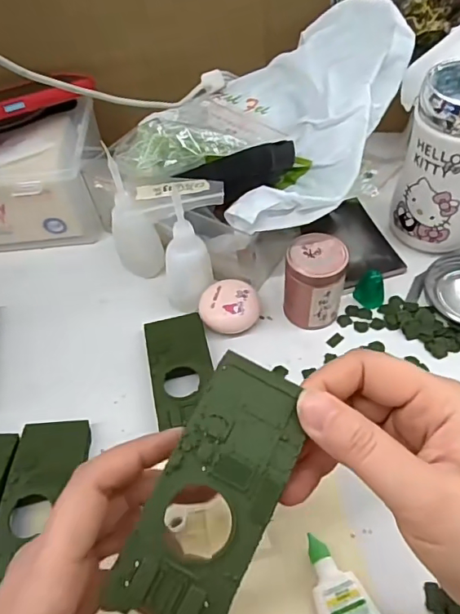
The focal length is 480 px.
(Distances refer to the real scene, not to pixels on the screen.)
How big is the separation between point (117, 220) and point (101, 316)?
0.082m

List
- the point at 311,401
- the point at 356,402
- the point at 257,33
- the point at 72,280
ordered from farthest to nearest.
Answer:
the point at 257,33
the point at 72,280
the point at 356,402
the point at 311,401

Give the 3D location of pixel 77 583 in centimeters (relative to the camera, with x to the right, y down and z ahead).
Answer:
(-5.6, 10.2, 17.9)

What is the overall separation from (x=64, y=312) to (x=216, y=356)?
0.471ft

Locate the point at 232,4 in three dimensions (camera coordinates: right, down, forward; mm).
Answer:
(2, -327, 523)

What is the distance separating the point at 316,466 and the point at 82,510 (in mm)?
98

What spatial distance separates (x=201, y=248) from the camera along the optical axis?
37.7 centimetres

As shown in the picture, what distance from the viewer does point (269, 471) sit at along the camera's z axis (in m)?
0.189

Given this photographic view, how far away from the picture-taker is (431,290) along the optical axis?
400 mm

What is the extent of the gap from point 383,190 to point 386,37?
0.139m

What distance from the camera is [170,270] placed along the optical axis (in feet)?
1.232

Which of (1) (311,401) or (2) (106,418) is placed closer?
(1) (311,401)

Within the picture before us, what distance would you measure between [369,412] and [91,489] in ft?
0.401

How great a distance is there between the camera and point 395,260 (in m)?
0.418

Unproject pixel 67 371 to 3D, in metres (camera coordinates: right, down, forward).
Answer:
(-0.127, 0.050, 0.378)

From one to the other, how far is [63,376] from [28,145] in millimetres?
213

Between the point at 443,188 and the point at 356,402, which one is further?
the point at 443,188

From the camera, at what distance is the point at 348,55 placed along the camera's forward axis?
1.315 ft

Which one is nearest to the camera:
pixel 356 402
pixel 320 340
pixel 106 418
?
pixel 356 402

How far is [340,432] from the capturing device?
18.6 centimetres

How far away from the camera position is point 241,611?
0.268 metres

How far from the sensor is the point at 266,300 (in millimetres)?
407

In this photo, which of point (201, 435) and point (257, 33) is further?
point (257, 33)
